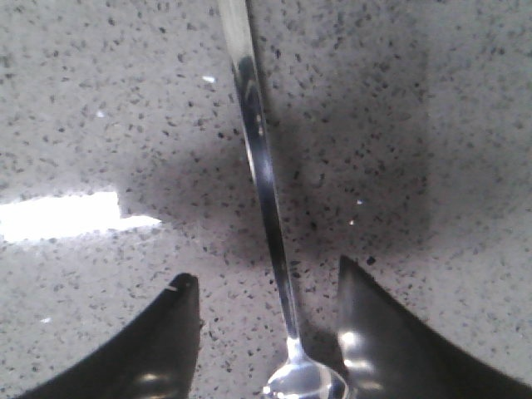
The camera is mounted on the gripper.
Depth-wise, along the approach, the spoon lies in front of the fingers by 3.3 centimeters.
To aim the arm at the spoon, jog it 1.3 centimeters right and 6.1 centimeters down.
